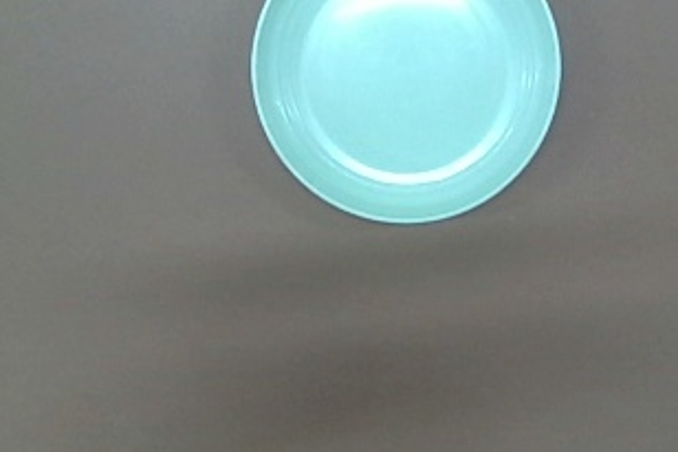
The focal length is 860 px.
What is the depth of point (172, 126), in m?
0.572
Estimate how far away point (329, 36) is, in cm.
55.8
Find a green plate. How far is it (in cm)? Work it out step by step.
Position in the image: (406, 49)
Opposite edges: (252, 67), (560, 67)
Span in the image = 560 - 252 = 308 px
Real span: about 19.7 cm
Distance = focal length * real span / span in the image = 860 * 19.7 / 308 = 55.0 cm
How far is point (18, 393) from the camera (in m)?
0.598
